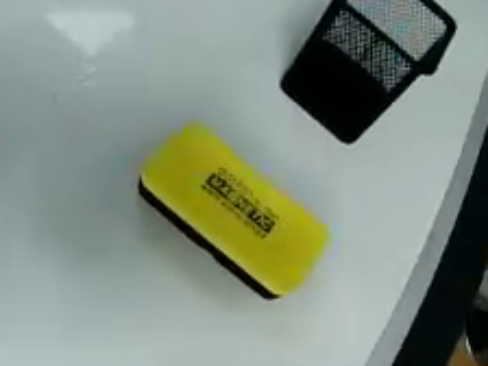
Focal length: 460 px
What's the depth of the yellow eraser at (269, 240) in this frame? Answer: about 0.251 m
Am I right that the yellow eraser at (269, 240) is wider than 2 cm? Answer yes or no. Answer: yes
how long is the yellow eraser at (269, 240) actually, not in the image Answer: about 0.108 m
